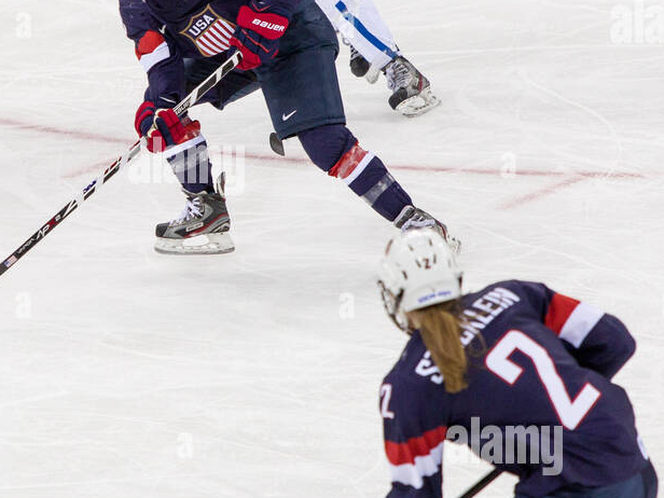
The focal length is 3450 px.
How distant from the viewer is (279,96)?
956 centimetres

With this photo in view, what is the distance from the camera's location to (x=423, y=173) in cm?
1111

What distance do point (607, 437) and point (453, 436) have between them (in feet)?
0.88

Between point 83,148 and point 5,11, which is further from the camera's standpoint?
point 5,11

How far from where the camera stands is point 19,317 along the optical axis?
9303 millimetres

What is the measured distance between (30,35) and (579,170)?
381 cm

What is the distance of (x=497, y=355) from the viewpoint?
5326 mm

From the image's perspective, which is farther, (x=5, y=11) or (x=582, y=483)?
(x=5, y=11)

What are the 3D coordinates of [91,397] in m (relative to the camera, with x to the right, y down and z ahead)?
(-0.58, 0.36, 8.35)

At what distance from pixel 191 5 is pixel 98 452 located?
1945 mm

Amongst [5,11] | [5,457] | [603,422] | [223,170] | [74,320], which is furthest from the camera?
[5,11]

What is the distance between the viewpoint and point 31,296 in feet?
31.4

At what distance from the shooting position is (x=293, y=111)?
31.1 feet

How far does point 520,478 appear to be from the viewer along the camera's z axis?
5.64 meters

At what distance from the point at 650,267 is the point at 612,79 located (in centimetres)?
304

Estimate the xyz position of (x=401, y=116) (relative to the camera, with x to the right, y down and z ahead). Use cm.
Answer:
(24, -46, 1213)

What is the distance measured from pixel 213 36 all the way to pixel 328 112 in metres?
0.38

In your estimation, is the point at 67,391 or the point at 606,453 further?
the point at 67,391

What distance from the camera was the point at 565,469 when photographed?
5.32 metres

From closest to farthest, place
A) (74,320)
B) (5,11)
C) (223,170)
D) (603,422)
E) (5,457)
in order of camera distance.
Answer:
(603,422) < (5,457) < (74,320) < (223,170) < (5,11)

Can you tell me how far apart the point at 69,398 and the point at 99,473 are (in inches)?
30.2

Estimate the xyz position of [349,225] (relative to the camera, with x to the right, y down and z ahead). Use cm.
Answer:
(5, -7, 1043)

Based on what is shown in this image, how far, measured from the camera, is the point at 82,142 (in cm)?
1192
